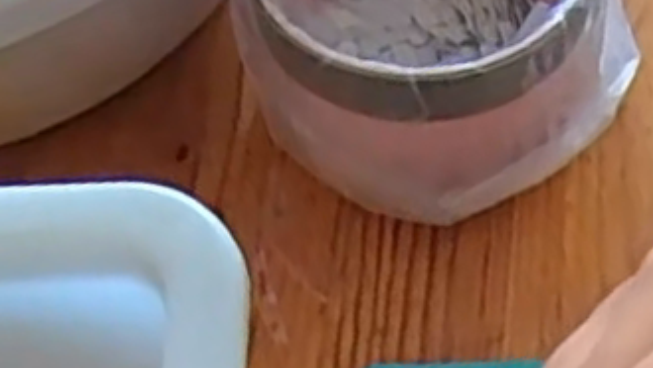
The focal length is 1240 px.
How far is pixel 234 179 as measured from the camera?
0.46 metres

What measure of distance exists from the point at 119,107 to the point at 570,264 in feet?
0.57

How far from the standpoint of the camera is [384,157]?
410 mm

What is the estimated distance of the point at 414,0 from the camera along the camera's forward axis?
0.47 metres

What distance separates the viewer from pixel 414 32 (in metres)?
0.47

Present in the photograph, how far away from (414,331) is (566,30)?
11.4 centimetres

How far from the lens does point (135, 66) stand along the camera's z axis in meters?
0.46

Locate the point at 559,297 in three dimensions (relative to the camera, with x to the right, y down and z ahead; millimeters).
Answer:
(80, 39, 423)

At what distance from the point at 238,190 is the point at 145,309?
139mm

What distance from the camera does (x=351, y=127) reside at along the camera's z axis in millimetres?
406

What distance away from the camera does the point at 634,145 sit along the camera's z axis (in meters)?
0.45

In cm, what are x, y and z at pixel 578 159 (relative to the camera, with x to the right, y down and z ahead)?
(9.0, -0.9, 44.0)

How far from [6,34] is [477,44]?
0.18 metres

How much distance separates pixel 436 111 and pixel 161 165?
12.2 cm

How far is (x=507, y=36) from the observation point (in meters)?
0.45

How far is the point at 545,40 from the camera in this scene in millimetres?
375

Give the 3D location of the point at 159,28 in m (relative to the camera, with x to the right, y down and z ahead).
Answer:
(-0.059, -0.056, 0.455)
